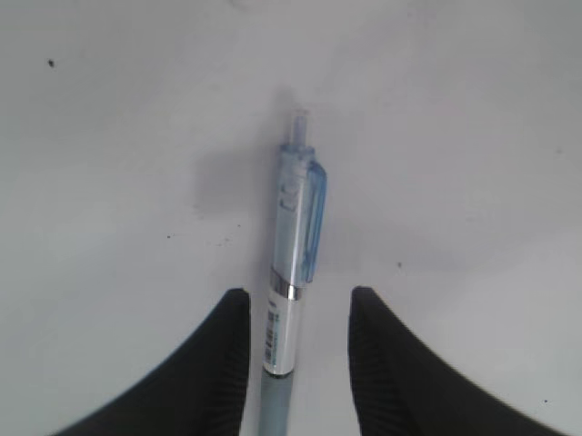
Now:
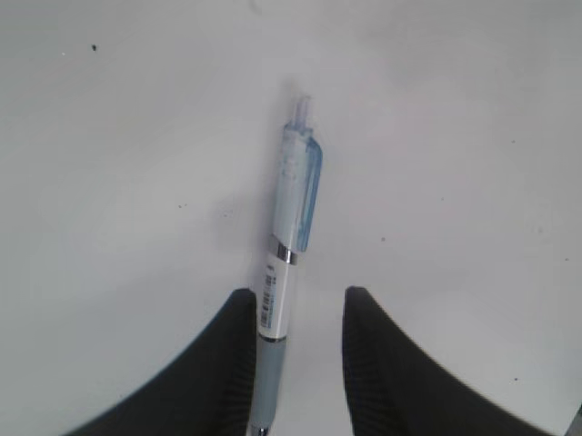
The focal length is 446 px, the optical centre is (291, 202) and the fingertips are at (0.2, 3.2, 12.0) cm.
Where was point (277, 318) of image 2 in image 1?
[282, 354]
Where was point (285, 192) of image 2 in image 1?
[285, 224]
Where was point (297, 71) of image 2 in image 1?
[292, 80]
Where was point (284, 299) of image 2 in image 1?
[288, 335]
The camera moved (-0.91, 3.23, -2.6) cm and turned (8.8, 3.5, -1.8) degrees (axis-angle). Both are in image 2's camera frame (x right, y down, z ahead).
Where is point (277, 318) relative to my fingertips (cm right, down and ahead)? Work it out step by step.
In image 1: (282, 354)
Lens distortion: small
Without the rotation = (282, 354) rotated by (-8.8, -3.5, 1.8) degrees = (247, 435)
Disparity in y = 435 - 318 = 117 px
Pixels from centre = 435 - 202 = 233 px
Depth = (focal length × move down - pixels from centre × move ahead) / disparity = (446 × 3.23 - 233 × (-2.6)) / 117 = (1440.58 - (-605.8)) / 117 = 2046.38 / 117 = 17.5 cm
Right of the camera = (x - centre x) × depth / focal length = (277 - 291) × 17.5 / 446 = -0.5 cm
Down from the camera = (y - centre y) × depth / focal length = (318 - 202) × 17.5 / 446 = 4.6 cm
Offset = (right, down, depth) - fingertips = (-0.5, 4.6, 17.5) - (0.2, 3.2, 12.0) = (-0.7, 1.4, 5.5) cm
If I closed now, would that point be between the fingertips? no
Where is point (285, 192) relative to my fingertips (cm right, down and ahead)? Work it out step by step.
In image 1: (285, 224)
Lens distortion: small
Without the rotation = (285, 224) rotated by (-8.8, -3.5, 1.8) degrees = (255, 293)
Disparity in y = 293 - 192 = 101 px
Pixels from centre = 293 - 202 = 91 px
Depth = (focal length × move down - pixels from centre × move ahead) / disparity = (446 × 3.23 - 91 × (-2.6)) / 101 = (1440.58 - (-236.6)) / 101 = 1677.18 / 101 = 16.6 cm
Right of the camera = (x - centre x) × depth / focal length = (285 - 291) × 16.6 / 446 = -0.2 cm
Down from the camera = (y - centre y) × depth / focal length = (192 - 202) × 16.6 / 446 = -0.4 cm
Offset = (right, down, depth) - fingertips = (-0.2, -0.4, 16.6) - (0.2, 3.2, 12.0) = (-0.4, -3.6, 4.6) cm
If I closed now, would that point be between the fingertips? no
